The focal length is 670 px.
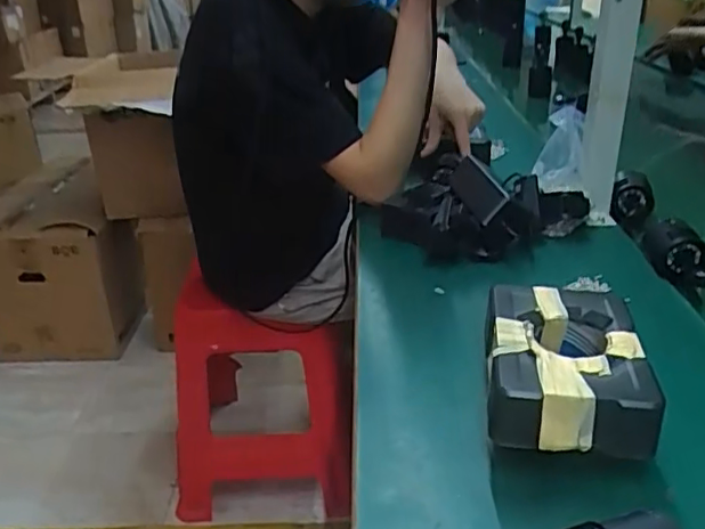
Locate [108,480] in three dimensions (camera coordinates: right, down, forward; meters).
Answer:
(-0.598, 0.531, 1.637)

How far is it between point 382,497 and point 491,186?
487 millimetres

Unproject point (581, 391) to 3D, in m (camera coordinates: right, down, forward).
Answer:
(0.157, 0.087, 0.457)

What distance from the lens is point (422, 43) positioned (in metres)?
0.855

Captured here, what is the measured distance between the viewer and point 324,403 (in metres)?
1.383

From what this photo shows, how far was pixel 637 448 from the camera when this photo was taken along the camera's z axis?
0.466 m

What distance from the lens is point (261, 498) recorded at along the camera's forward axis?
1.455 metres

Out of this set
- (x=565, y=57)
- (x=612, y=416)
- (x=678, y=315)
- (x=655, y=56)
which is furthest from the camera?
(x=565, y=57)

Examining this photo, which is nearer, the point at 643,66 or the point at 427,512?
the point at 427,512

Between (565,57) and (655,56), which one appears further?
(565,57)

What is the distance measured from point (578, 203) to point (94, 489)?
1.356 metres

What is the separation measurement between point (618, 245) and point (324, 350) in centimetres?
62.9

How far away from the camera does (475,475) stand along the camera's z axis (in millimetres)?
487

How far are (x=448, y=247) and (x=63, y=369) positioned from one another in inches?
62.55

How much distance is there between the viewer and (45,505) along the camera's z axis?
64.31 inches

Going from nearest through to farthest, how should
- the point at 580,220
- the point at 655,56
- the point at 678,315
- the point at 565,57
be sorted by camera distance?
the point at 678,315, the point at 580,220, the point at 655,56, the point at 565,57

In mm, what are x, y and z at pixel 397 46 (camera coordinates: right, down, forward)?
(61, -296, 903)

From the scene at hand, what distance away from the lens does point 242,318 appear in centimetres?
124.4

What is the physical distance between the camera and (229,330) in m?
1.271

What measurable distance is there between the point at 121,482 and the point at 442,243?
3.862ft

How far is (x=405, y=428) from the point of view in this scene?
556mm

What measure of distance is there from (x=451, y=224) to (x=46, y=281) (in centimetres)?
154.8

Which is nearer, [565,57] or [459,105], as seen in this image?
[459,105]
